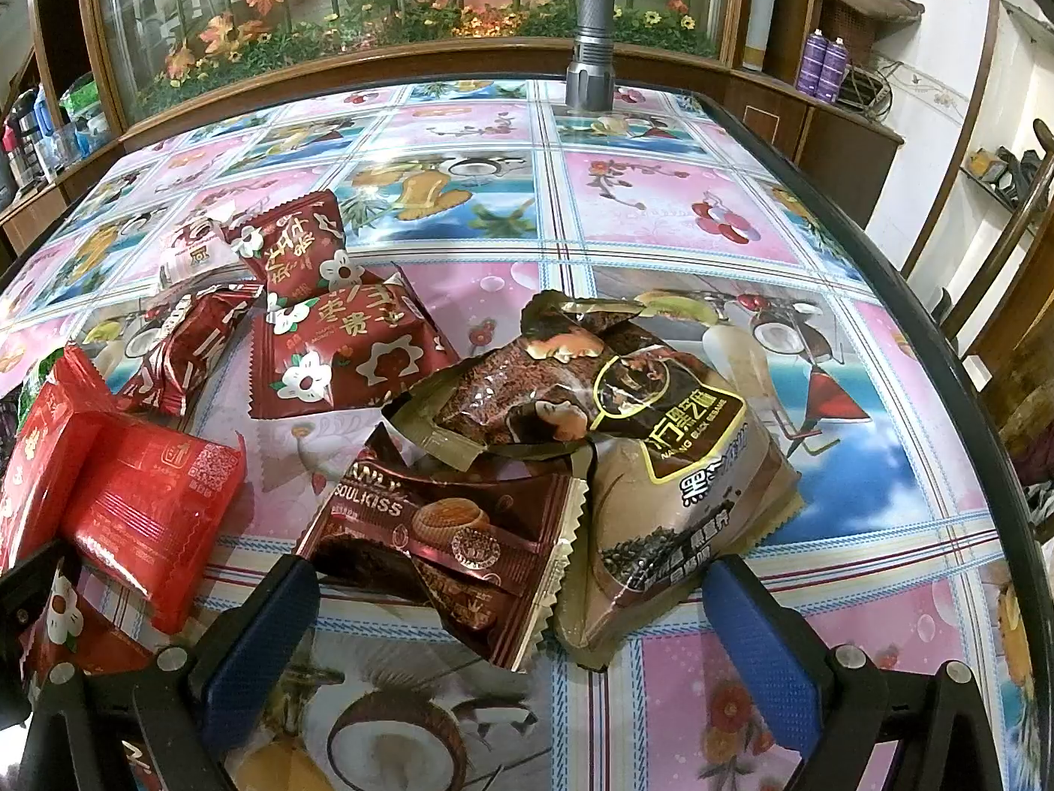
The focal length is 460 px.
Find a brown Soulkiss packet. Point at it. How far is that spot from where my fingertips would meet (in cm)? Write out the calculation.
Where the fingertips would meet: at (511, 554), depth ≈ 12.9 cm
Brown Soulkiss packet: at (480, 542), depth ≈ 9.9 cm
Ahead = object depth - fingertip depth = 9.9 - 12.9 = -3.0 cm
Right of the fingertips ≈ -0.7 cm
Down from the fingertips ≈ -1.1 cm
Total distance = √(ahead² + right² + down²) = √((-3.0)² + (-0.7)² + (-1.1)²) = 3.3 cm
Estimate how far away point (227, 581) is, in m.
0.109
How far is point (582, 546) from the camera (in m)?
0.102
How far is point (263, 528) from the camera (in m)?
0.120
